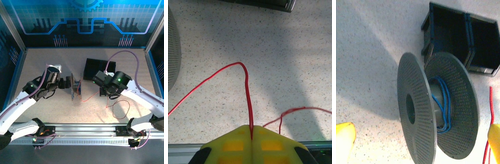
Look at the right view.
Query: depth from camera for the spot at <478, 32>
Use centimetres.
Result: Roughly 47.4cm.
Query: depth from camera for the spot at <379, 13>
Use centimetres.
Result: Roughly 40.1cm.
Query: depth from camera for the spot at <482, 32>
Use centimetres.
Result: Roughly 47.0cm.
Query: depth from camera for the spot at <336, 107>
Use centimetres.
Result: Roughly 29.5cm.
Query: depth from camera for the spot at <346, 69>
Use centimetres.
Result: Roughly 32.5cm.
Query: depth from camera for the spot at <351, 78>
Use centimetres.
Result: Roughly 32.2cm.
